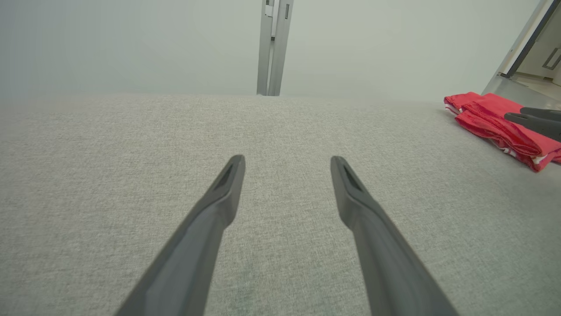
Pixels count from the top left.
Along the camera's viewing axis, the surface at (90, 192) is 0.177 m out.
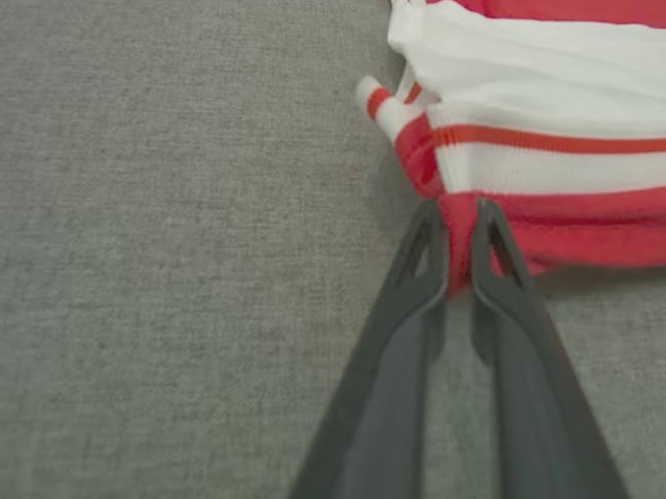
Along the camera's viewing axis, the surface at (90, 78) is 0.171 m out.
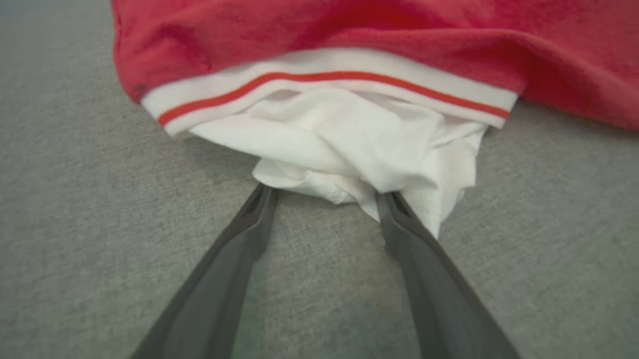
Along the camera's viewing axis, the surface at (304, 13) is 0.089 m out.
